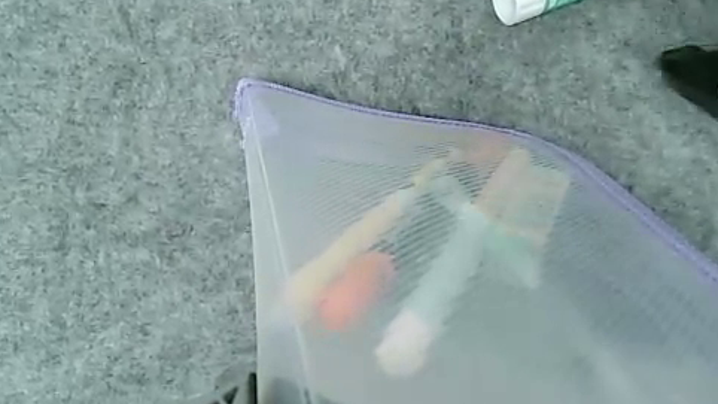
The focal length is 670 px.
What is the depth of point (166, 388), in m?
0.256
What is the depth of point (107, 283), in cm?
25.9
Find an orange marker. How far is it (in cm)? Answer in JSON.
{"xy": [356, 288], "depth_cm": 19.2}
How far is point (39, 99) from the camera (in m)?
0.263
